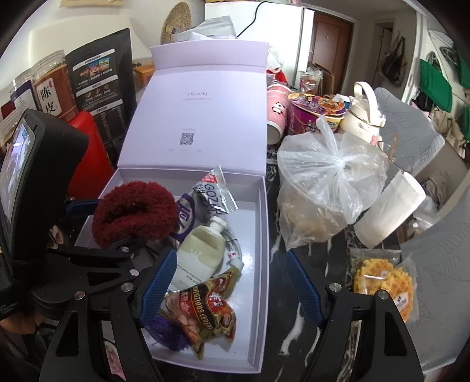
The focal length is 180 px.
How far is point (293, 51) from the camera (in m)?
0.58
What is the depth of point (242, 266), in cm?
19.2
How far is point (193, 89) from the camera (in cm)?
25.7
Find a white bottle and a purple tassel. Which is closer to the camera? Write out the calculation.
White bottle: pixel (199, 255), depth ≈ 19.1 cm
Purple tassel: pixel (167, 332), depth ≈ 13.6 cm
Comparison: 13.6 < 19.1
Answer: purple tassel
